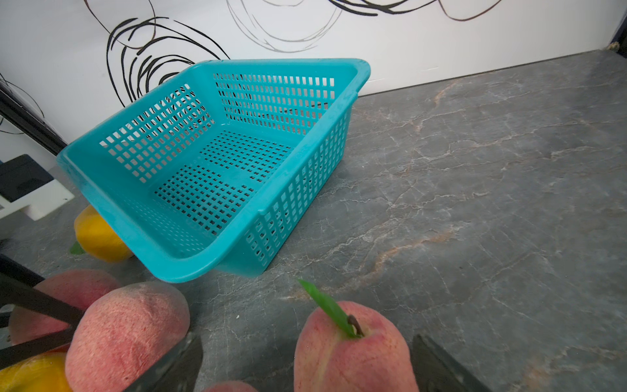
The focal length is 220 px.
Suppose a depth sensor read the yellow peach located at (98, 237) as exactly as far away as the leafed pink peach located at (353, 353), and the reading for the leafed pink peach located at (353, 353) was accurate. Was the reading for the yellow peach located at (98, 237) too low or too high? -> too low
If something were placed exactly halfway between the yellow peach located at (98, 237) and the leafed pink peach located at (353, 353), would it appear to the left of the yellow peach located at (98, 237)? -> no
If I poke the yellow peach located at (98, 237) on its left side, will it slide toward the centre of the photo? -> yes
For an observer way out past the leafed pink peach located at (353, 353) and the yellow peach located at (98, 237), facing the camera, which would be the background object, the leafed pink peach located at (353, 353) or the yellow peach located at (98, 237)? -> the leafed pink peach
